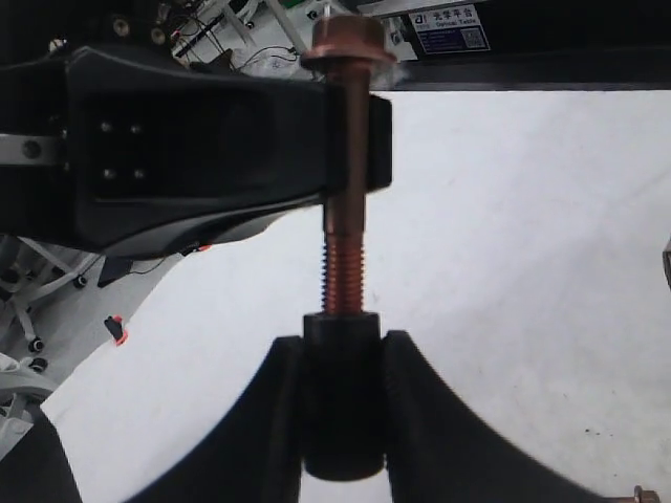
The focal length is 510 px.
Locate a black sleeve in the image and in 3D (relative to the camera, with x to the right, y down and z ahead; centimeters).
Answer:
(343, 405), at (0.1, 3.6, 10.7)

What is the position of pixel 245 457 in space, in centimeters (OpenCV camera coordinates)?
(-1.4, 3.3, 7.6)

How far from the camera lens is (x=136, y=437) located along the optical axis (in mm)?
492

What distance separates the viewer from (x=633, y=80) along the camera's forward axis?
0.468 meters

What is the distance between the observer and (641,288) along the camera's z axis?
0.337 metres

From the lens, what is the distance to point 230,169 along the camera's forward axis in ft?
0.380

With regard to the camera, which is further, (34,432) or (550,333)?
(34,432)

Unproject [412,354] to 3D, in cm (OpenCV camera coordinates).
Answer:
(1.5, 2.6, 10.8)

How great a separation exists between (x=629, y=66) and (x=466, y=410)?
0.501 metres

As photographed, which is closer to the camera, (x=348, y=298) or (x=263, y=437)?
(x=263, y=437)

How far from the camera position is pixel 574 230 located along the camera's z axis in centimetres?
39.2

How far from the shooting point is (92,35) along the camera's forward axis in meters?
0.191

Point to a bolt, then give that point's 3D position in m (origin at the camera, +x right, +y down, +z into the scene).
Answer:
(345, 157), at (0.001, -0.016, 0.112)

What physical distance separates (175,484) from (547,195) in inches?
16.15

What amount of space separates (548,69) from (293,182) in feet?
1.682

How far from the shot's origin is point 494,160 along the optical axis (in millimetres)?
486

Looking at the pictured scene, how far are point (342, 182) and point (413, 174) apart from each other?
1.416 ft

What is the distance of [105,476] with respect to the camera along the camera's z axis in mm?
480

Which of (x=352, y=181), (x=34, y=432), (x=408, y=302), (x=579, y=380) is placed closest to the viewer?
(x=352, y=181)
